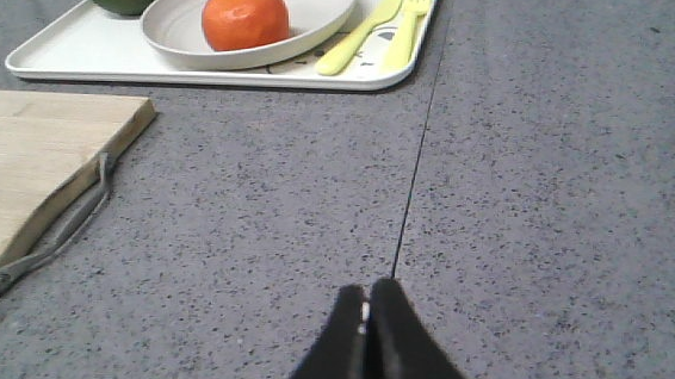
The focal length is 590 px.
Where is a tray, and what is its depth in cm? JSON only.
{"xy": [90, 43], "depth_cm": 57.1}
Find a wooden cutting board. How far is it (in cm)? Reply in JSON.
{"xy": [48, 137], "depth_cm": 42.2}
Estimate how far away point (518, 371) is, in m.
0.261
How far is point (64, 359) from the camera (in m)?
0.292
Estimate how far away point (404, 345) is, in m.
0.087
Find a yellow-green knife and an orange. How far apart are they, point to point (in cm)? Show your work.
Yellow-green knife: pixel (339, 55), depth: about 48.9 cm
Orange: pixel (246, 13), depth: about 46.8 cm
Gap in the image plane: about 7.8 cm
Depth gap = 48.9 - 46.8 = 2.1 cm
Straight-line distance = sqrt(gap in the image plane^2 + depth gap^2) = sqrt(7.8^2 + 2.1^2) = 8.1 cm
